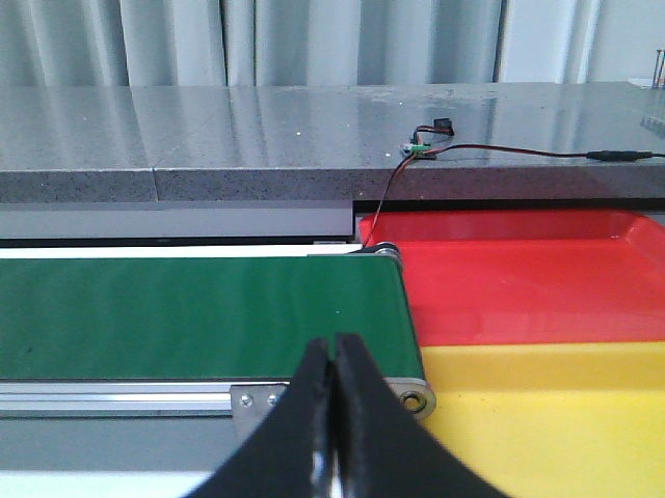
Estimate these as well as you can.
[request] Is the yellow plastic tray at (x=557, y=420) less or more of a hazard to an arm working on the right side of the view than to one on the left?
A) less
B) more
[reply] B
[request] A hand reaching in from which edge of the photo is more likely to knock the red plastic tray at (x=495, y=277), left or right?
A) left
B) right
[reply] B
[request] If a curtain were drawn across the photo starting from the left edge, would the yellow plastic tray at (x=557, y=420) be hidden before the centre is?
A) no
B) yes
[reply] A
